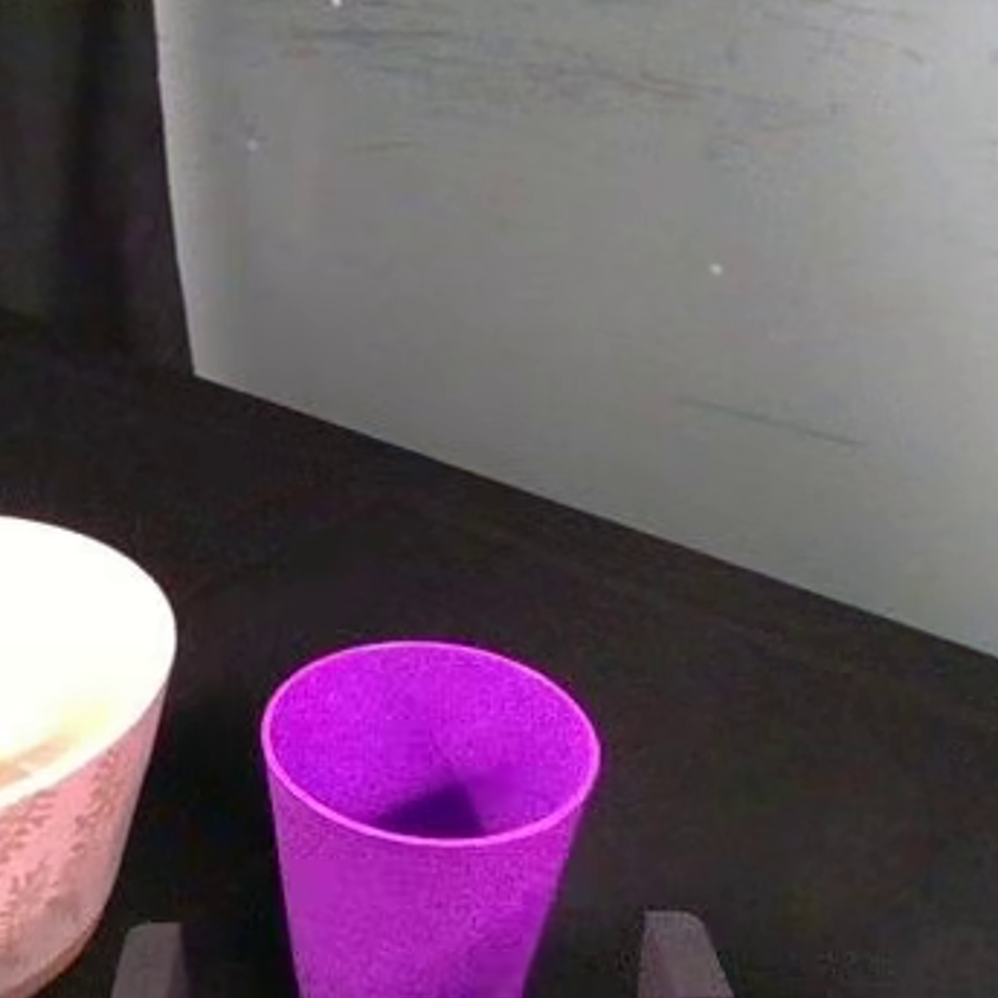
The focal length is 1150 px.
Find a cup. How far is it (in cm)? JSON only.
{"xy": [430, 767], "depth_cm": 25.5}
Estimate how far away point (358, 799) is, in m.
0.26
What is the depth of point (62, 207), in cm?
92.6
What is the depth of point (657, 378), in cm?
76.8
